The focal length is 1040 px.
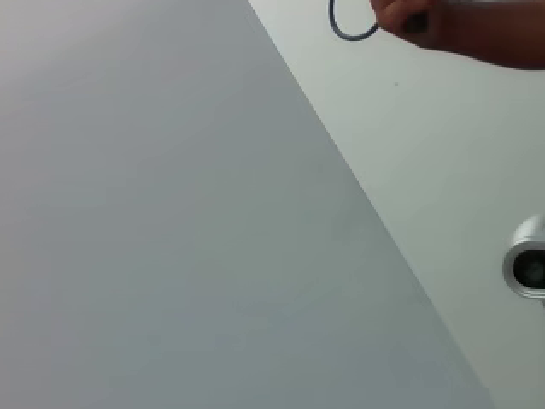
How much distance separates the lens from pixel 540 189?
6.049 ft

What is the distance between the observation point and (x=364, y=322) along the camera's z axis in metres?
0.779

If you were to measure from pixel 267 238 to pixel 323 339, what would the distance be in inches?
3.44

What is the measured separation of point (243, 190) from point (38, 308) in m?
0.185

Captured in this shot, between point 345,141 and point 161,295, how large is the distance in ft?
3.766

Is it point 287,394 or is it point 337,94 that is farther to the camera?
point 337,94

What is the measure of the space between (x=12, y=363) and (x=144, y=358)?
10.4 cm

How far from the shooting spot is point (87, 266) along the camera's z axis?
2.629ft

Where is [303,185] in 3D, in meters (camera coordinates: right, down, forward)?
(0.023, -0.014, 0.787)

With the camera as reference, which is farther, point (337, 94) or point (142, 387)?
point (337, 94)

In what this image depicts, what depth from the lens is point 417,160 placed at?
74.11 inches

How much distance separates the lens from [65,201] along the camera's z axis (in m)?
0.805

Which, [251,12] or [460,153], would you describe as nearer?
[251,12]

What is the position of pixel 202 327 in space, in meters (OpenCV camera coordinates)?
(-0.054, 0.094, 0.790)

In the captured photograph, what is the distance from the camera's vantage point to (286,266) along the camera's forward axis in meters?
0.786

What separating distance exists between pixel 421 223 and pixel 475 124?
20.0 cm

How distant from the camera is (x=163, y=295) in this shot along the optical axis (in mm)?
794

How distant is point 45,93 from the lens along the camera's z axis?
2.657 ft

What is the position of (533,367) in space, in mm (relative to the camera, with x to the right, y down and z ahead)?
(459, 286, 1827)

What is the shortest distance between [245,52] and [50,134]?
6.44 inches

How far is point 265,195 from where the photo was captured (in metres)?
0.789
